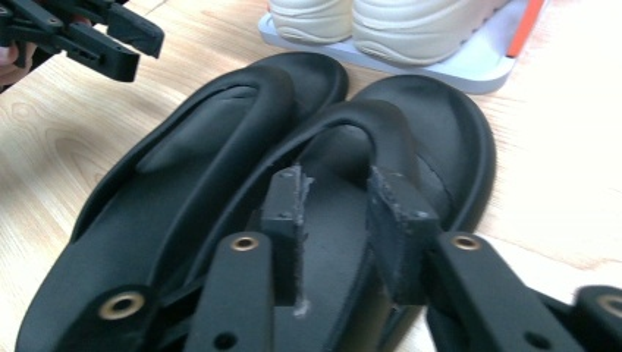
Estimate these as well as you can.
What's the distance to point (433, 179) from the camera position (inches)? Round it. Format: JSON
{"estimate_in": 7}
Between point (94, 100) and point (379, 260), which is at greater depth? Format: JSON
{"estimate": "point (94, 100)"}
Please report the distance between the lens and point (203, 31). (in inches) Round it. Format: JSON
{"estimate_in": 15}
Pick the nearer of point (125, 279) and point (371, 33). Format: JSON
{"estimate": "point (125, 279)"}
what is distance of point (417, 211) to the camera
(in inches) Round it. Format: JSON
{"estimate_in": 3}
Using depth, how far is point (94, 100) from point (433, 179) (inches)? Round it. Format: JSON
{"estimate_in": 14}
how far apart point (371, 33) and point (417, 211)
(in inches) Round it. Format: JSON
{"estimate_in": 8}
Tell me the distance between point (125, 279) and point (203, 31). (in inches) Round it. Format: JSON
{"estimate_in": 12}
